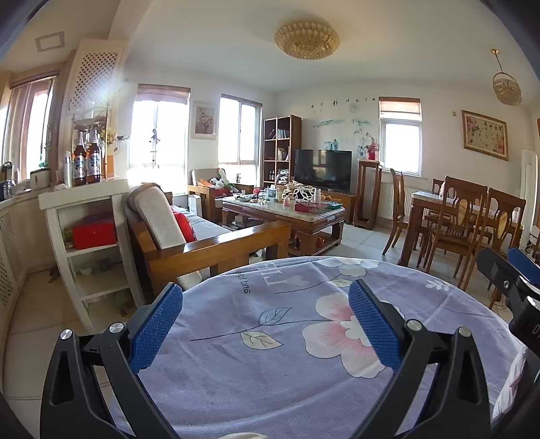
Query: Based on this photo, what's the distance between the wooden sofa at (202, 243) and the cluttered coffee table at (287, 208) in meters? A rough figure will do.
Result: About 1.4 m
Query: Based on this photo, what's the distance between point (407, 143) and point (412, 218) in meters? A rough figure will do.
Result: About 2.0 m
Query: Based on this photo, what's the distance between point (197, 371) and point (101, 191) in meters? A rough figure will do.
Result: About 0.9 m
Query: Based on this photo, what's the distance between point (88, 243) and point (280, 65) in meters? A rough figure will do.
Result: About 3.7 m
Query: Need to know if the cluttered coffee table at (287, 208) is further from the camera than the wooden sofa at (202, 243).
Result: Yep
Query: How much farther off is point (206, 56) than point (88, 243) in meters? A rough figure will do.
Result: About 1.6 m
